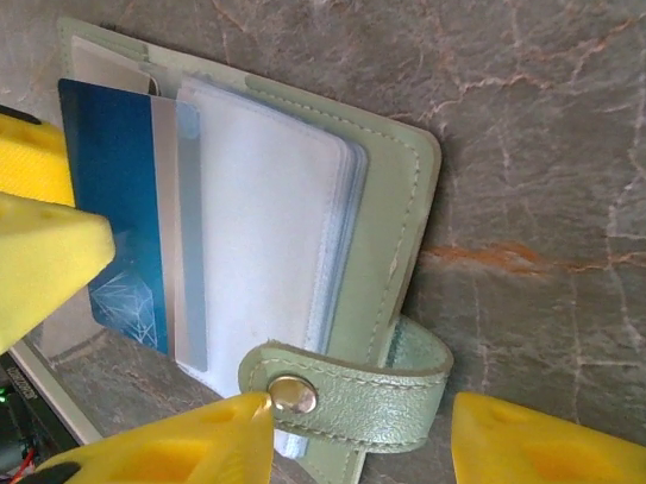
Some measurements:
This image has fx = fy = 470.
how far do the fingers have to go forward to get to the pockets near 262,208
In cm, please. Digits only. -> 3.4
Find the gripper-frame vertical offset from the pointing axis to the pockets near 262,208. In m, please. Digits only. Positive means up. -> 0.031
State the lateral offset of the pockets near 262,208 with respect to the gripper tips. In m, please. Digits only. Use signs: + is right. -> -0.024
